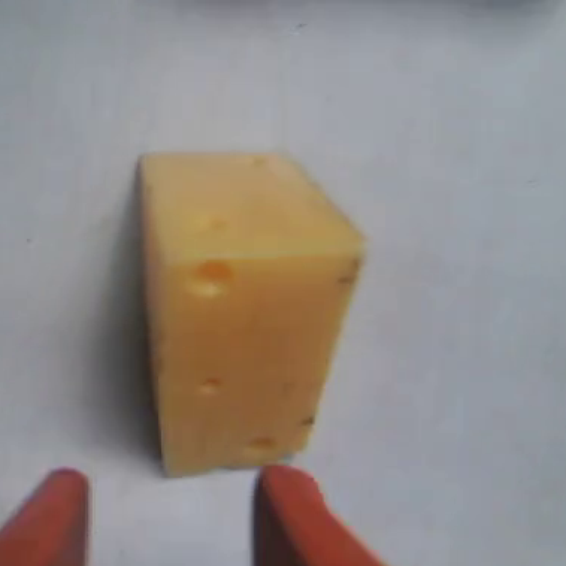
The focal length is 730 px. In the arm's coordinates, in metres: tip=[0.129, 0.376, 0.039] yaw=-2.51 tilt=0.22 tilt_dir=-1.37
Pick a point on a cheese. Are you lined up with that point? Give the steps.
Cheese: at (253, 260)
Going straight down, the gripper lands at: (160, 457)
Error right in the picture ≈ 0.011 m
Error up in the picture ≈ 0.043 m
Picture right, in the arm's axes = (cos(yaw), sin(yaw)) = (cos(-2.51), sin(-2.51)) = (-0.807, -0.590)
Picture up, in the arm's axes = (-sin(yaw), cos(yaw)) = (0.590, -0.807)
Move = error right * picture right + error up * picture up = 0.011 * (-0.807, -0.590) + 0.043 * (0.590, -0.807) = (0.016, -0.041) m
Target = tip + move = (0.129, 0.376) + (0.016, -0.041) = (0.145, 0.335) m
Length of the move = sqrt(0.016^2 + (-0.041)^2) = 0.044 m
Lined up (within 0.02 m)? 0.044 >= 0.02, so no
